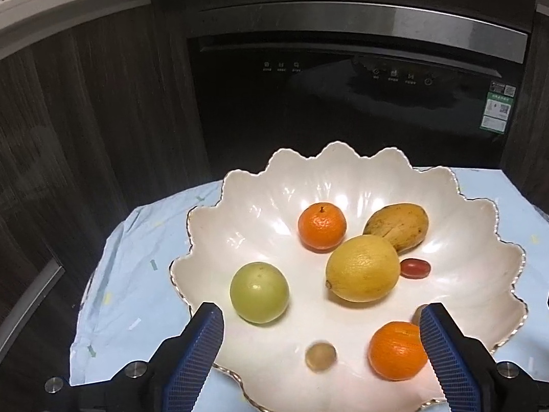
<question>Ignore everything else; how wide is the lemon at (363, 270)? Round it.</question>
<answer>Best guess: 0.06 m.</answer>
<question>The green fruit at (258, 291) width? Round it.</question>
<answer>Best guess: 0.05 m.</answer>
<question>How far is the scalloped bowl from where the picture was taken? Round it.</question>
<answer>I'd estimate 0.30 m.</answer>
